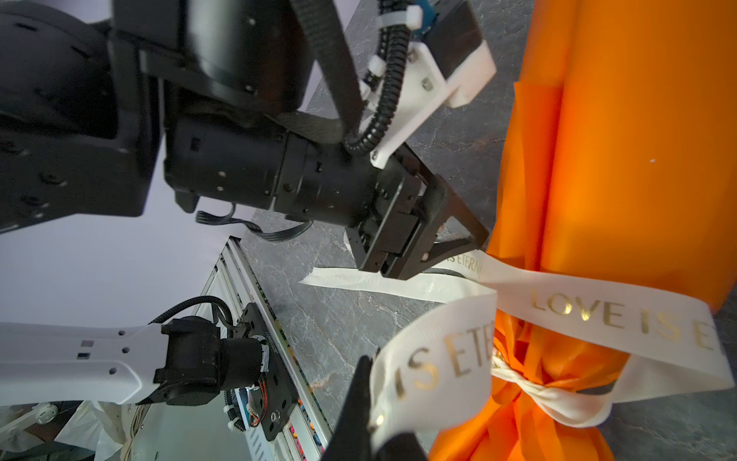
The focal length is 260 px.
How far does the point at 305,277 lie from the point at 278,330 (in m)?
0.10

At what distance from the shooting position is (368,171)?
161 millimetres

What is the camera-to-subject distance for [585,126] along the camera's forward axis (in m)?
0.13

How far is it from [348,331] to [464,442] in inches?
7.50

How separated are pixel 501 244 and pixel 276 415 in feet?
1.15

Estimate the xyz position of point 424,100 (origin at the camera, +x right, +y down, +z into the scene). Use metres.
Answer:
(0.029, -0.064, 0.146)

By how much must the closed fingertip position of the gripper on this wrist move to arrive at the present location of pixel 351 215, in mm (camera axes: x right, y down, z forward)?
(-12, -55, 70)

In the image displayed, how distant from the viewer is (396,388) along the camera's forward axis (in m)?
0.07

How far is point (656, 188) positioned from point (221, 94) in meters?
0.18

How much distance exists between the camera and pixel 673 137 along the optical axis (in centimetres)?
10.7

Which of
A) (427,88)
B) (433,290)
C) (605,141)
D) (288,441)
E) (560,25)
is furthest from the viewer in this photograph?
(288,441)

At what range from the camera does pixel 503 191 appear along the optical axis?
0.571ft

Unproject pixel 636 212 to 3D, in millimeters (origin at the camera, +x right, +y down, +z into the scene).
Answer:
(115, -4, 113)

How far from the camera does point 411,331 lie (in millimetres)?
75

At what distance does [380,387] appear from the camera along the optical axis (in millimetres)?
70

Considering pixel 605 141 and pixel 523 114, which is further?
pixel 523 114

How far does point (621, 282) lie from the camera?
0.12m

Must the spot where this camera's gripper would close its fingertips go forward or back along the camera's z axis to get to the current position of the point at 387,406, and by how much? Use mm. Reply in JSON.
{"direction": "back", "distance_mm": 27}

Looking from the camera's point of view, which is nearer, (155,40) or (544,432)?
(155,40)

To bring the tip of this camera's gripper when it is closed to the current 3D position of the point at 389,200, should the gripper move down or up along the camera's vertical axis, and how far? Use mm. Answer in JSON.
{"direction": "up", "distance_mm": 62}

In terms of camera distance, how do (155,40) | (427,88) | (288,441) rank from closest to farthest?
1. (155,40)
2. (427,88)
3. (288,441)

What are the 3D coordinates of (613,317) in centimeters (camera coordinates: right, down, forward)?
(10.2, 3.8, 11.0)

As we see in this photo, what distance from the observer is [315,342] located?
0.35 meters

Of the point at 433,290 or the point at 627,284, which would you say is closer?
the point at 627,284

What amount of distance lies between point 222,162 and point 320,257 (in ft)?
0.89

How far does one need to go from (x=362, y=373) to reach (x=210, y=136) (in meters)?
0.12

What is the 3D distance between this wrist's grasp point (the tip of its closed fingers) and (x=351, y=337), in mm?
234
